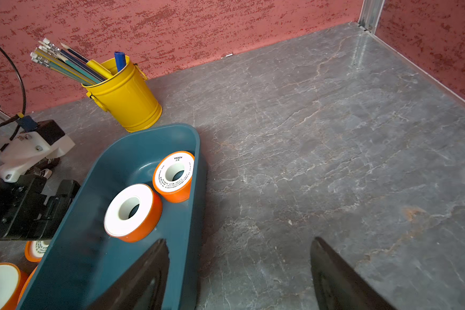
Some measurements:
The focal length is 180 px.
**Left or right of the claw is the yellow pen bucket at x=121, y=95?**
left

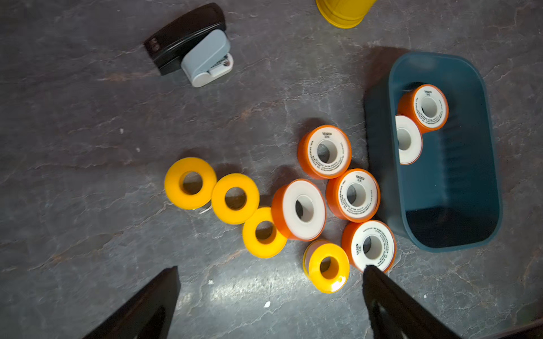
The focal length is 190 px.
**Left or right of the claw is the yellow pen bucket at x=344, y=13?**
right

